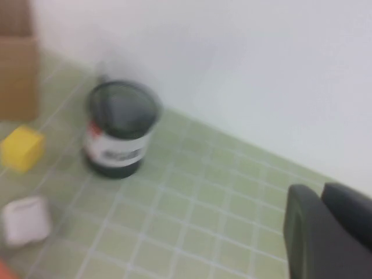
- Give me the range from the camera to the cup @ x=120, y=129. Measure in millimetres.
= 498
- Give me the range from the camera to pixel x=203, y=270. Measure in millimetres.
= 472
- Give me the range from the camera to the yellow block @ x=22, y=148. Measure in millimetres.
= 521
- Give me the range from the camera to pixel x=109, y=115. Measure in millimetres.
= 513
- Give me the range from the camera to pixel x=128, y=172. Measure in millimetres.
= 569
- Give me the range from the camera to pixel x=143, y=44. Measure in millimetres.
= 637
